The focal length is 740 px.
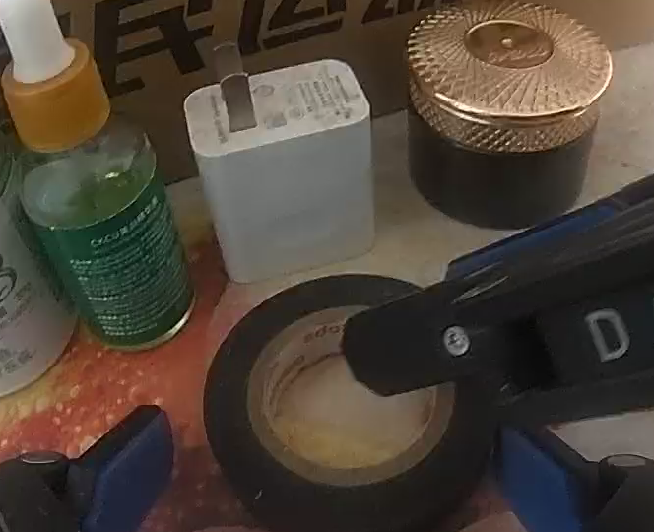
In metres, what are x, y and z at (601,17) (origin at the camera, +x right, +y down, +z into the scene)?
(0.097, -0.088, 0.239)

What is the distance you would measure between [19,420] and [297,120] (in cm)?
10.3

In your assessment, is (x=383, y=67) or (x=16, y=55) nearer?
(x=16, y=55)

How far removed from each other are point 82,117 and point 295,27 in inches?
3.12

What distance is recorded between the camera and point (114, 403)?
17.8 cm

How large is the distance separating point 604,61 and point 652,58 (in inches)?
3.51

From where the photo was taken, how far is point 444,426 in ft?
0.501

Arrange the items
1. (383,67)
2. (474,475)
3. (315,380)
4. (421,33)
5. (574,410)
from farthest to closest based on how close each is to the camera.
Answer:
(383,67)
(421,33)
(315,380)
(474,475)
(574,410)

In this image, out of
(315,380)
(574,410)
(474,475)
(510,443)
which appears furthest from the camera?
(315,380)

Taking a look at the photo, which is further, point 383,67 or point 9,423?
point 383,67

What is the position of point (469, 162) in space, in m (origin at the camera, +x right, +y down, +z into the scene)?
(0.037, -0.027, 0.189)

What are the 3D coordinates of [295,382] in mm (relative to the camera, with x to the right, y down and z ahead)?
(-7, 27, 172)

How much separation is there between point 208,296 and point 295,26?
7.8 centimetres

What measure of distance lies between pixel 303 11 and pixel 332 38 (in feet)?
0.048

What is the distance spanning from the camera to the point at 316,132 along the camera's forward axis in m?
0.166

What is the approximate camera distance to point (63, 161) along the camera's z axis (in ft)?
0.472

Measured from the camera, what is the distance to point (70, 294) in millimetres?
174

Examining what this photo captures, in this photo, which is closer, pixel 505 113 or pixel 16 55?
pixel 16 55

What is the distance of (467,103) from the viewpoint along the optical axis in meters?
0.175

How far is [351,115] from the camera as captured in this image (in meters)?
0.169

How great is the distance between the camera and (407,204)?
214 millimetres

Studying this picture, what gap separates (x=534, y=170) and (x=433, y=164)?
1.11 inches

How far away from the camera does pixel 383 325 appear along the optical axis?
0.131m
